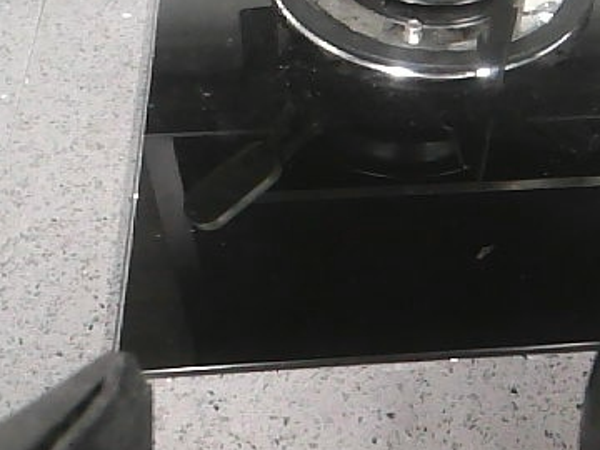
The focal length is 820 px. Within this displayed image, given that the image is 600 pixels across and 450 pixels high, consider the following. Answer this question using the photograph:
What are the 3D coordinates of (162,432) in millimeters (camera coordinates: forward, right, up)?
(302, -49, -75)

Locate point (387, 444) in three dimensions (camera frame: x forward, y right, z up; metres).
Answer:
(0.293, 0.032, -0.079)

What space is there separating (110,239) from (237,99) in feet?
0.311

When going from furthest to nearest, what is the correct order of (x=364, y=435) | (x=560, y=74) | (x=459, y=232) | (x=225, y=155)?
(x=560, y=74), (x=225, y=155), (x=459, y=232), (x=364, y=435)

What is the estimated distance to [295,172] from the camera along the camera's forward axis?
1.219 feet

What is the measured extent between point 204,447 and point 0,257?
0.411ft

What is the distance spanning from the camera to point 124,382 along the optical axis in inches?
4.11

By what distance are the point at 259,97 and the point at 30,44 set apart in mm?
126

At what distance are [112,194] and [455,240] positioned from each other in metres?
0.153

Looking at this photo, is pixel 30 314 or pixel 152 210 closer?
pixel 30 314

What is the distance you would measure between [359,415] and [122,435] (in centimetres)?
20.7

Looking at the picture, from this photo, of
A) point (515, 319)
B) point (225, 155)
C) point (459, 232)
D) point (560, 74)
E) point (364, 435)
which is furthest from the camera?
point (560, 74)

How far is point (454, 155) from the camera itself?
14.70 inches

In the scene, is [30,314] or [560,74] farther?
[560,74]

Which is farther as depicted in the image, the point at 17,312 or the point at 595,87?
the point at 595,87

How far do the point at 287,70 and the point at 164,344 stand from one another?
0.161 meters

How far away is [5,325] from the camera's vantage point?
1.098ft

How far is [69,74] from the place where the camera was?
0.424m

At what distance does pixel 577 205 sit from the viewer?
35.3 centimetres

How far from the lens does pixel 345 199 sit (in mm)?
361

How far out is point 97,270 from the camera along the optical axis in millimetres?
348

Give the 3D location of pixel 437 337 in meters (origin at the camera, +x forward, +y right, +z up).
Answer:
(0.316, 0.054, -0.044)

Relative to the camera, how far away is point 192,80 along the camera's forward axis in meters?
0.413
